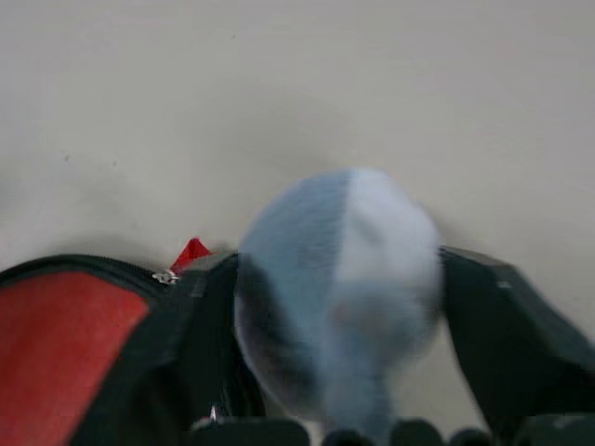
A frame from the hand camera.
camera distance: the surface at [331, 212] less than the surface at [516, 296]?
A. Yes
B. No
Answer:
B
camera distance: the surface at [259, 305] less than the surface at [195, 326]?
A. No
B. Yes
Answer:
A
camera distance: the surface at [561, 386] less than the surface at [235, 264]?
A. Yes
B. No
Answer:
A
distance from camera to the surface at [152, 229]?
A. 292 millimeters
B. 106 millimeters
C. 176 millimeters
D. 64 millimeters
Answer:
C
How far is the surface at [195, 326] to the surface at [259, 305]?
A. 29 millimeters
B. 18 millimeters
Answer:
A
